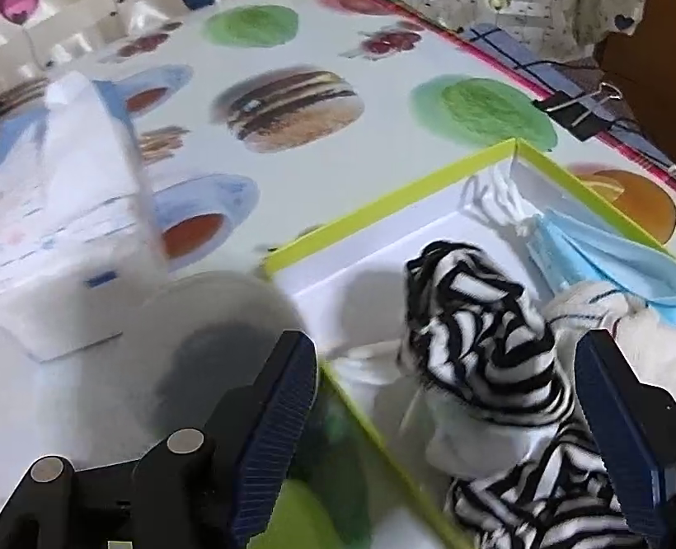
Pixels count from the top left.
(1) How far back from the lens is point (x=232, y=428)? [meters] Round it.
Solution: 0.09 meters
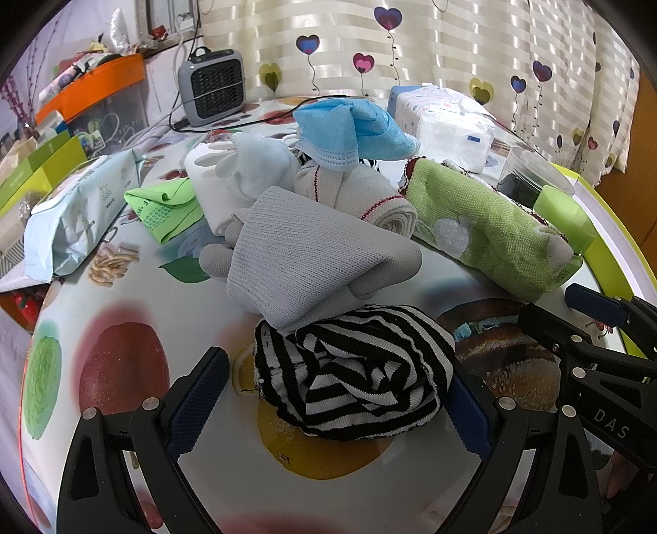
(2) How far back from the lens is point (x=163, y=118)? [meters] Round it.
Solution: 0.35 meters
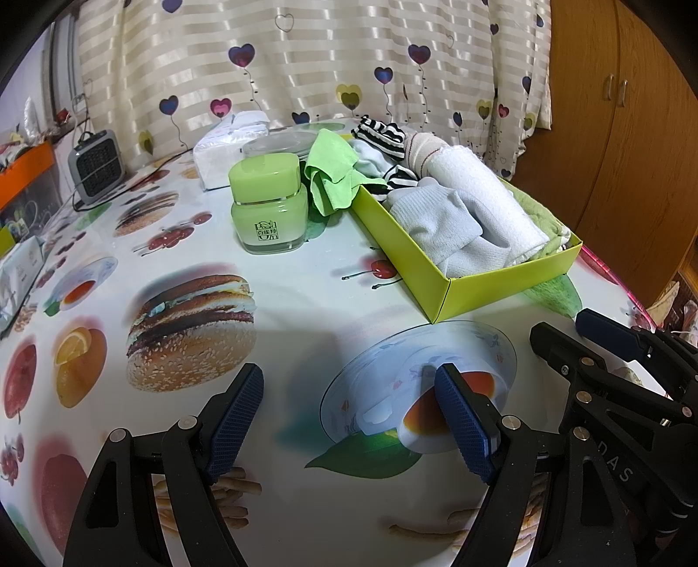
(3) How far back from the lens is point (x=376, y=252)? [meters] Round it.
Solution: 0.19 meters
